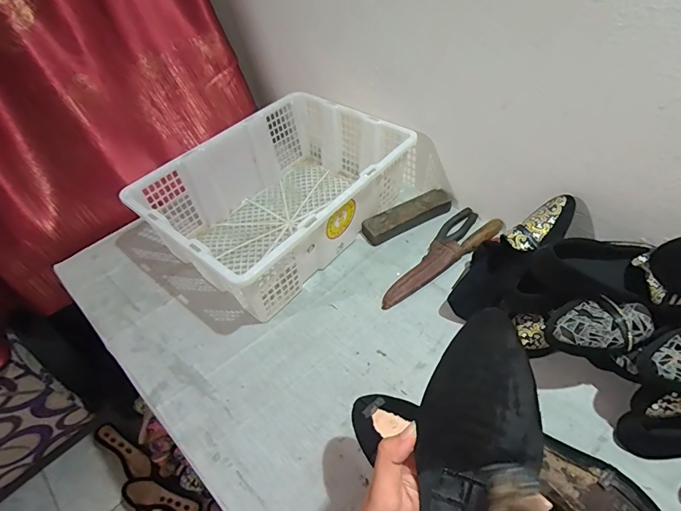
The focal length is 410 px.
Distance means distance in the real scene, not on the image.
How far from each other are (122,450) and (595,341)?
4.386 feet

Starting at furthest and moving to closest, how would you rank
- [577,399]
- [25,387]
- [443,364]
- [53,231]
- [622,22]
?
[25,387]
[53,231]
[577,399]
[622,22]
[443,364]

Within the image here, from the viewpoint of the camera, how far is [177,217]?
0.863 m

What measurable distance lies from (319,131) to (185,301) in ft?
1.647

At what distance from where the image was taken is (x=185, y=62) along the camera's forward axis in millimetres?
986

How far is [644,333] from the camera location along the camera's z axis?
50.9 cm

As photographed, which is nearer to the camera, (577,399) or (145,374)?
(577,399)

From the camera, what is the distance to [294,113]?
3.242 ft

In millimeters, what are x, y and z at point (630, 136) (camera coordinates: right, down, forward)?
(402, -164, 557)

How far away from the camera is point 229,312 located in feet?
2.486

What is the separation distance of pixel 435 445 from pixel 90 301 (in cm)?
76.0

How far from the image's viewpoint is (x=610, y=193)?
0.623 meters

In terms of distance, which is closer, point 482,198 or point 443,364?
point 443,364

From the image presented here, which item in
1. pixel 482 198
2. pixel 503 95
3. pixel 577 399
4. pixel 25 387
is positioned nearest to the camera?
pixel 577 399

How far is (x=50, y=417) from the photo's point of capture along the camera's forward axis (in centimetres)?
110.6

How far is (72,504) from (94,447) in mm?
160

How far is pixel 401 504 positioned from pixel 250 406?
1.358ft

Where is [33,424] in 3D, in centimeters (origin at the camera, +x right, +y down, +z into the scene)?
(-78.9, 43.4, 107.7)

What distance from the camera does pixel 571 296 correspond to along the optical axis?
57.8cm

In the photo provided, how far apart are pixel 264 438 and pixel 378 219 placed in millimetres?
460

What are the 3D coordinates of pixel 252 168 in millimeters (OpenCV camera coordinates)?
(-202, -198, 946)

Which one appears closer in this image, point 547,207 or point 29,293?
point 547,207

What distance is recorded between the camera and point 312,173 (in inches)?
40.06
